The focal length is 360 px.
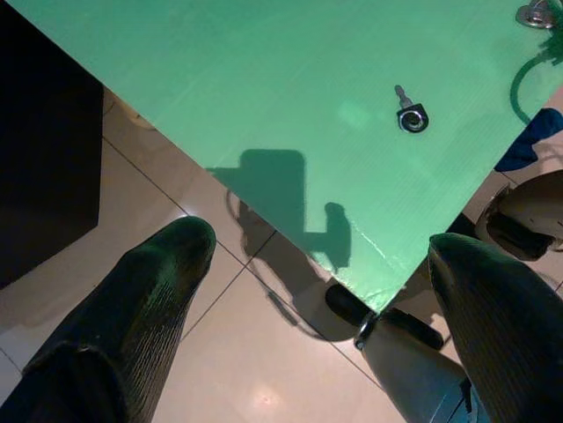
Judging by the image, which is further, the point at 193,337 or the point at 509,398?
the point at 193,337

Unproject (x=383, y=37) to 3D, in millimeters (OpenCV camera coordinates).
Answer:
(76, -143, 274)

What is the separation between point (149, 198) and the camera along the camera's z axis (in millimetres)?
823

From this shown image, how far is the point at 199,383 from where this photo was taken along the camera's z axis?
29.95 inches

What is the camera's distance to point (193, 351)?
0.77 meters

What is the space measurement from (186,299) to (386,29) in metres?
0.27

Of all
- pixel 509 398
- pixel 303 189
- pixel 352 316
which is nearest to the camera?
pixel 509 398

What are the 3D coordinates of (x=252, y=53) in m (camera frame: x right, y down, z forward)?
(-0.027, -0.132, 0.278)

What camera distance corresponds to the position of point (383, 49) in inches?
10.72

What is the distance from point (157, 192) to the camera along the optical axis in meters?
0.82

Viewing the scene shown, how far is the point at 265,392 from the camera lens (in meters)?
0.75

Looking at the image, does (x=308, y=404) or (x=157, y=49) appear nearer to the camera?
(x=157, y=49)

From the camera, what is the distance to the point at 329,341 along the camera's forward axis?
0.75 meters

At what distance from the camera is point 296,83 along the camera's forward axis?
272 mm

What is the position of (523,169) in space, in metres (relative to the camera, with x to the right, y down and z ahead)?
(0.521, -0.110, 0.768)

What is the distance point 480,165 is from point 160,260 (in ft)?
0.83

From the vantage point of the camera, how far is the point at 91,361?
0.06m

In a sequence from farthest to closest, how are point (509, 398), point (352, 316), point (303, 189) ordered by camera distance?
1. point (352, 316)
2. point (303, 189)
3. point (509, 398)

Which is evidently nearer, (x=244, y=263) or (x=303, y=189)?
(x=303, y=189)

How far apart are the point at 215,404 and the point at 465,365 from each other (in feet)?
2.58

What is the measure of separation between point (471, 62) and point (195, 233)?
27.0 cm

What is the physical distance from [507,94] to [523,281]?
0.820 feet

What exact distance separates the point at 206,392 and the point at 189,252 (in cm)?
77.7
